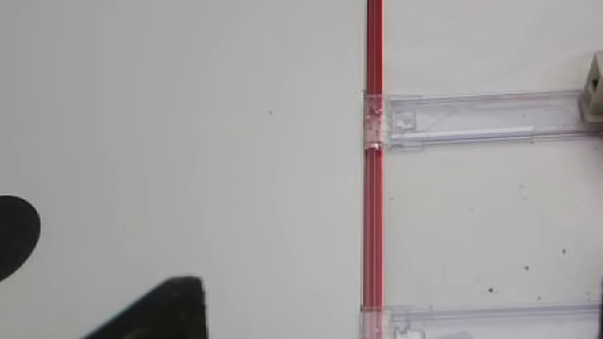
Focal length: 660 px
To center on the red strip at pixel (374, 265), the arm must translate left.
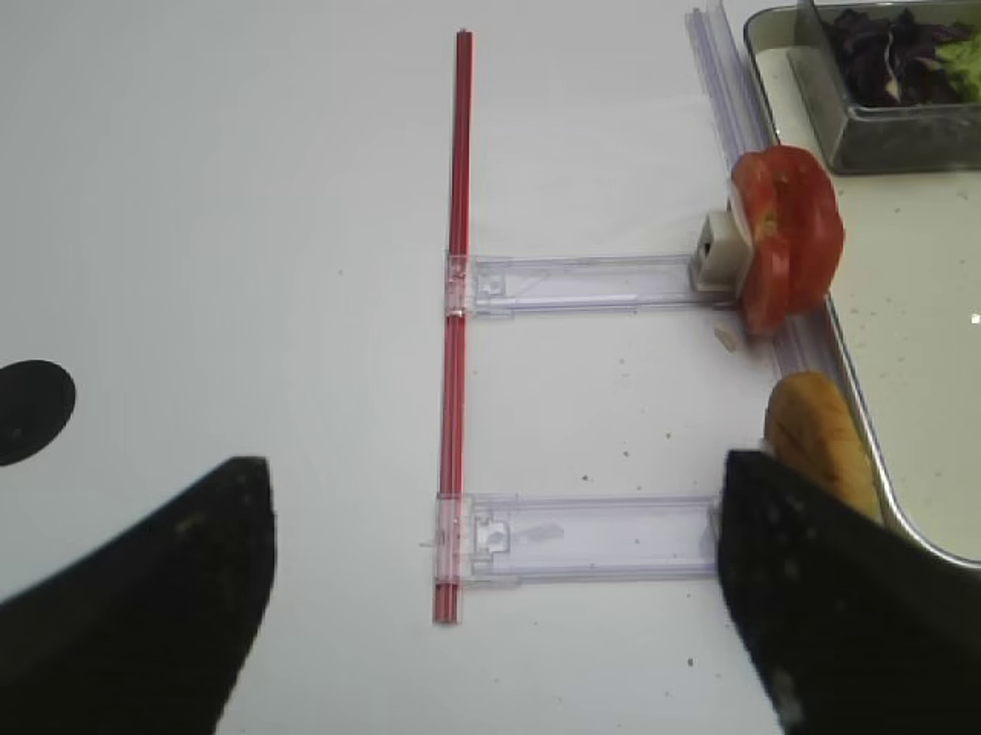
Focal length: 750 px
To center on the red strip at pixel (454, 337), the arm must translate left.
